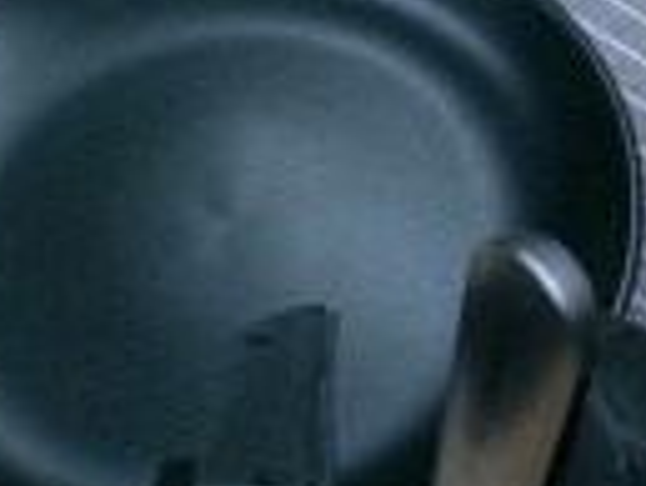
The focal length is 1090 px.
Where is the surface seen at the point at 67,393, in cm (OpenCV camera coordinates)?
(-6.4, 3.8, 27.2)

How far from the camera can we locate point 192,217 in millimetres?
297

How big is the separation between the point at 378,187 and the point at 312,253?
0.026m

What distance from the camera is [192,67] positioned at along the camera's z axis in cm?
32.4

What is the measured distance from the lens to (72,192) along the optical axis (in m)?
0.306

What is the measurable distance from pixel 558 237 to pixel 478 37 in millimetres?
67

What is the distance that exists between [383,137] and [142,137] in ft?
0.224

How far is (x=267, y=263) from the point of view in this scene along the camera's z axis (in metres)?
0.286

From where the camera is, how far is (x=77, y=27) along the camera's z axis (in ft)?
1.079

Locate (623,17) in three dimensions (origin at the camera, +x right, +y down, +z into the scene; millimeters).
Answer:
(89, -66, 327)

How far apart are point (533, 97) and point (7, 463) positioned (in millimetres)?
163

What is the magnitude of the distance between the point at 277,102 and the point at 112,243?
6.2 centimetres

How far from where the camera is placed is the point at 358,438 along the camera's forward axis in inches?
10.02

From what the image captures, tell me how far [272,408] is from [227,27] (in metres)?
0.257

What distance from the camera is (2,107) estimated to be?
0.319 metres

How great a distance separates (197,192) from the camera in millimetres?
301

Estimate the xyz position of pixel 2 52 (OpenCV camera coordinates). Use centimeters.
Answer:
(-9.3, -5.5, 32.4)

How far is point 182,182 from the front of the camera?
30.3 cm
